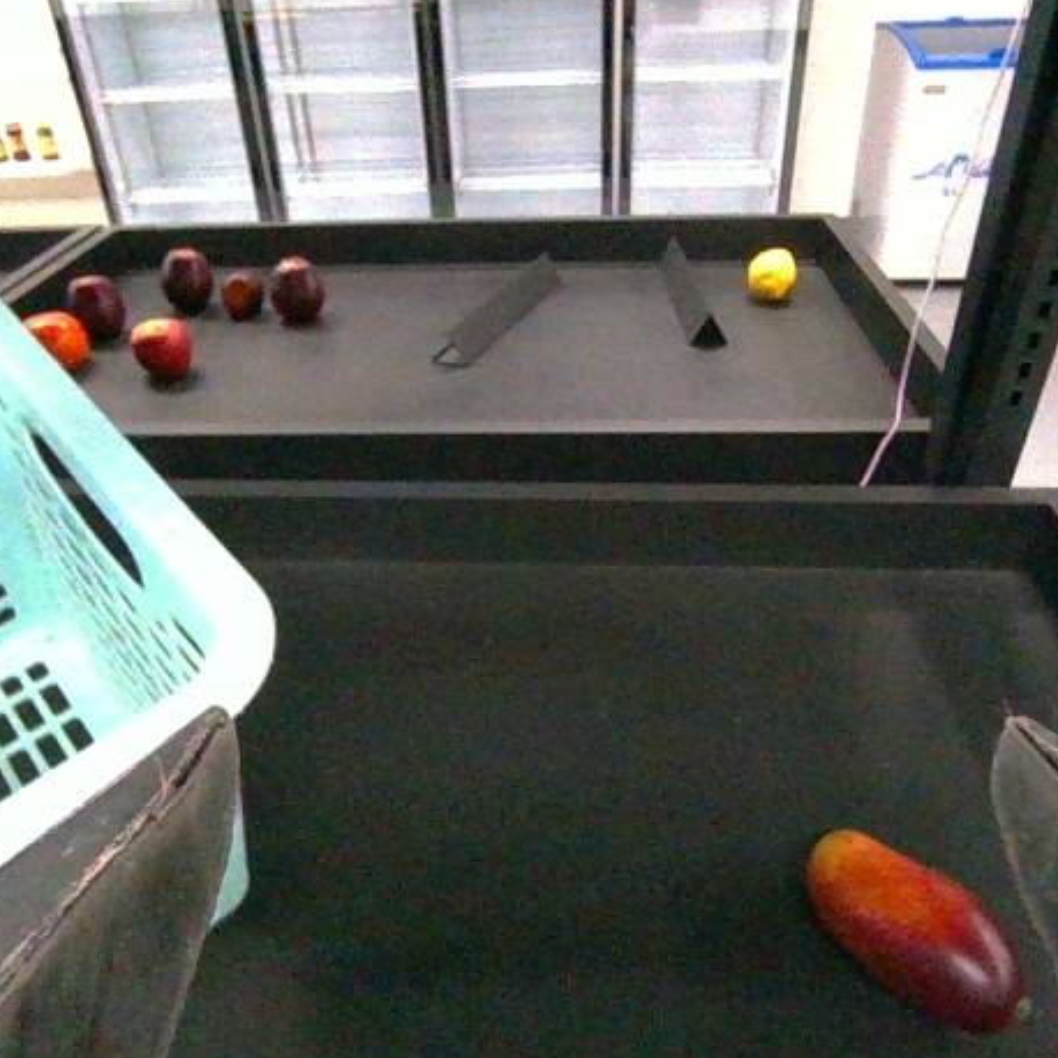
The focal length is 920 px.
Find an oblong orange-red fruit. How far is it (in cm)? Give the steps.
Position in the image: (913, 925)
Opposite edges: (884, 984), (945, 878)
Apparent size = √((945 − 884)² + (984 − 878)²) = 122 px
Physical size ≈ 6.4 cm
Distance = focal length × physical size ÷ apparent size = 920 × 6.4 ÷ 122 = 48.3 cm
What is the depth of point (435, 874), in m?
0.560
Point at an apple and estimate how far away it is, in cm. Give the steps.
Position in the image: (158, 345)
Opposite edges: (132, 353), (192, 353)
Apparent size = 192 − 132 = 60 px
Physical size ≈ 7.3 cm
Distance = focal length × physical size ÷ apparent size = 920 × 7.3 ÷ 60 = 111.9 cm
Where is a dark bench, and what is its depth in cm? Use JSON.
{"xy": [675, 636], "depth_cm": 74.3}
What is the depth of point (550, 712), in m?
0.673
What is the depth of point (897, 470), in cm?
87.4
